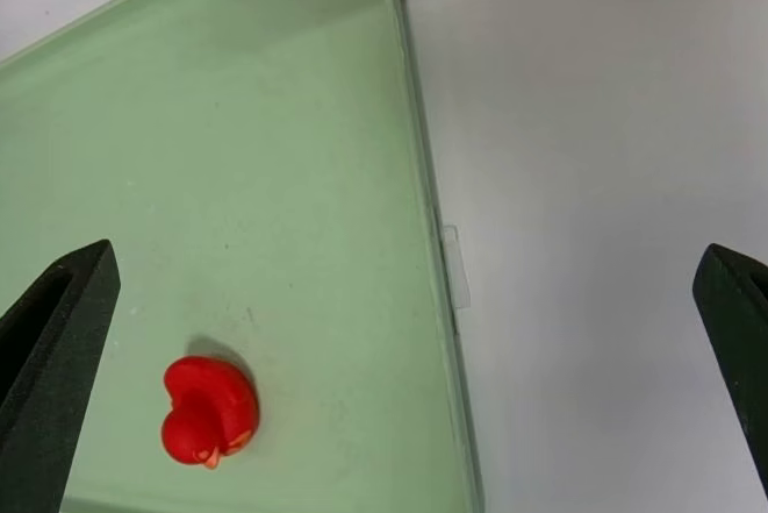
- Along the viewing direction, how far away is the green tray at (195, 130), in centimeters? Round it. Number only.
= 35
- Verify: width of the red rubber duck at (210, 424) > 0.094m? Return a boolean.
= false
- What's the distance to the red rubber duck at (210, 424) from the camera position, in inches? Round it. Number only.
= 13
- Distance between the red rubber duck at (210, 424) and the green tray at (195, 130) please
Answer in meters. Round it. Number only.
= 0.13
